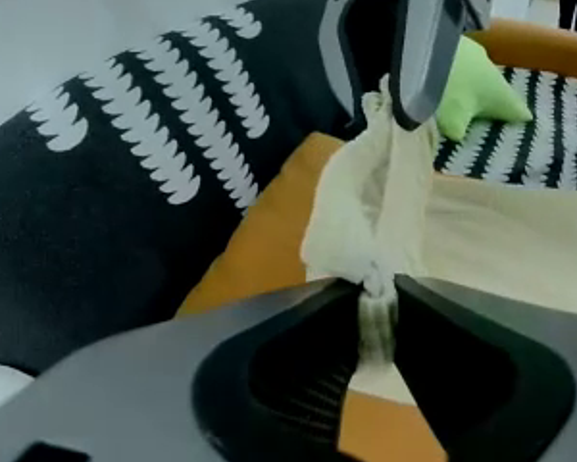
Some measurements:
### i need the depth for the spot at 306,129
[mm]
Maybe 463 millimeters.

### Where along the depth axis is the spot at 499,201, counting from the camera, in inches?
The spot at 499,201 sits about 8.5 inches away.

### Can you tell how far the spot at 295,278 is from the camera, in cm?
Estimated at 29.4 centimeters.

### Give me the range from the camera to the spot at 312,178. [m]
Somewhere near 0.355 meters.

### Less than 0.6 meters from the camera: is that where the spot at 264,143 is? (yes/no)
Yes

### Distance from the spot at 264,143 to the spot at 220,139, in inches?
It comes to 2.8 inches.

